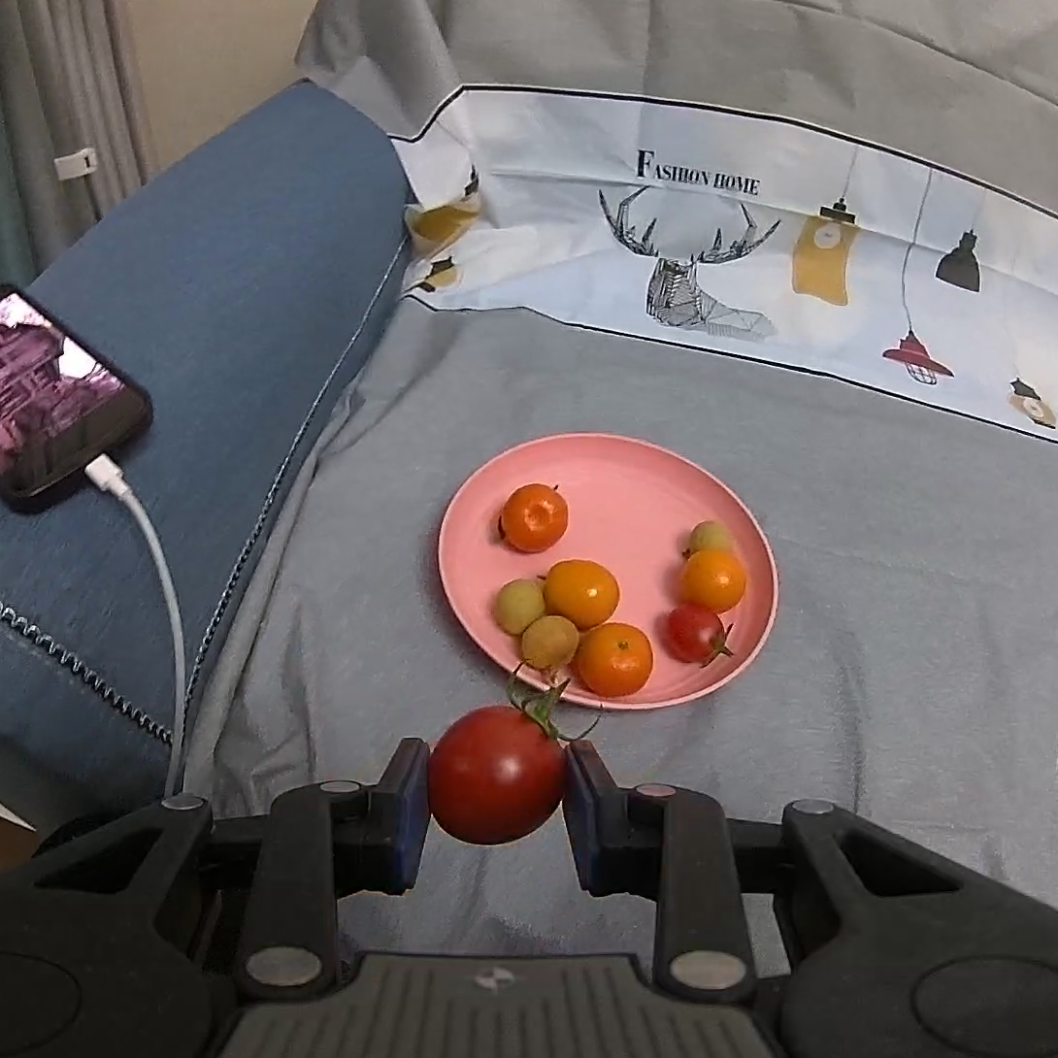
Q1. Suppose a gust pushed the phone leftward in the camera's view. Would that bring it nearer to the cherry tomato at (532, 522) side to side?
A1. No.

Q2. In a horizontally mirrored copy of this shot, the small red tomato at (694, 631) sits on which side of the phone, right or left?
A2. Left.

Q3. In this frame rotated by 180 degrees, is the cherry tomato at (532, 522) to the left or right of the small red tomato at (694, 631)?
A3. Right.

